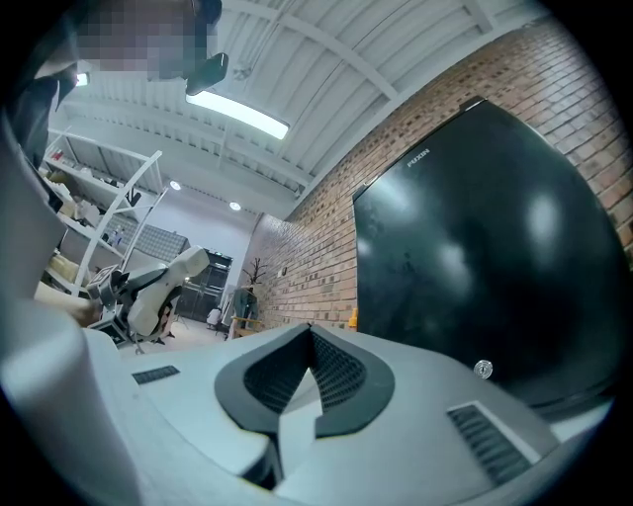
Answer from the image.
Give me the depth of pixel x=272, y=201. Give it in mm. 2195 mm.
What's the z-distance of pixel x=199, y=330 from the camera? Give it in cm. 295.8 cm.
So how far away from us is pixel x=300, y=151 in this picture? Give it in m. 1.802 m.
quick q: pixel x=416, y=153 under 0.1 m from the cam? No.
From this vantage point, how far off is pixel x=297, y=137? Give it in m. 1.622 m.
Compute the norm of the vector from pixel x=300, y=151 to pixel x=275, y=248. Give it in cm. 149.3 cm.
